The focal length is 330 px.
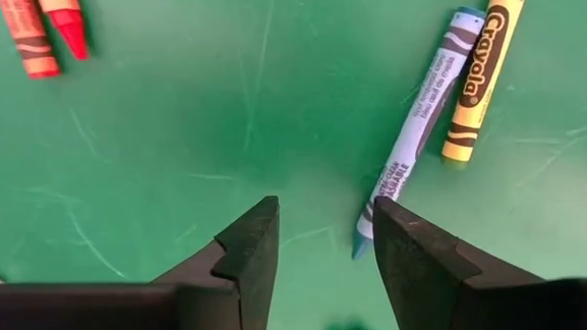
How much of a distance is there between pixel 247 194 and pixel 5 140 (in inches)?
3.74

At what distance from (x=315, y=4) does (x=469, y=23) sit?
0.04 meters

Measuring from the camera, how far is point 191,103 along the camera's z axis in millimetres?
116

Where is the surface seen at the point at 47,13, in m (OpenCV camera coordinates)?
(-0.080, -0.049, 0.107)

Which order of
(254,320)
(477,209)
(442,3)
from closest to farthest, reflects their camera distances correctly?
(254,320) → (442,3) → (477,209)

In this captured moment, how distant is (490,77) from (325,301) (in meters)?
0.10

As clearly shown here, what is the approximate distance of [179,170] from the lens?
0.12m

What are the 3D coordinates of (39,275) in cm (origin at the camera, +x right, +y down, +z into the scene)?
(-11.3, 4.9, 15.0)

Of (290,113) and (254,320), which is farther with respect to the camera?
(290,113)

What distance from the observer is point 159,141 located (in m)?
0.12

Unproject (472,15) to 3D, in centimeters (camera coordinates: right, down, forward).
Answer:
(5.1, -4.3, 9.2)

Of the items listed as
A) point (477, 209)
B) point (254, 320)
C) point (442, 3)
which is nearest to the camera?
point (254, 320)

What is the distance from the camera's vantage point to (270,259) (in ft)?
0.29

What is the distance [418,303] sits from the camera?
7.5cm

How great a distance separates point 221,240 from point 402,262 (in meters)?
0.04

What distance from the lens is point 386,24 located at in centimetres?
10.1

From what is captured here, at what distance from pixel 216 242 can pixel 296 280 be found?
0.238 ft

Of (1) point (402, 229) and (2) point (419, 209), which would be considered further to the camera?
(2) point (419, 209)

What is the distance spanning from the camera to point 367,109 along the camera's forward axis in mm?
110

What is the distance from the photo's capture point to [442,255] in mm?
68

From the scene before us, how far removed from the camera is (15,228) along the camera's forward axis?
0.14 metres

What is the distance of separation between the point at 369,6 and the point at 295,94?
3.5 cm
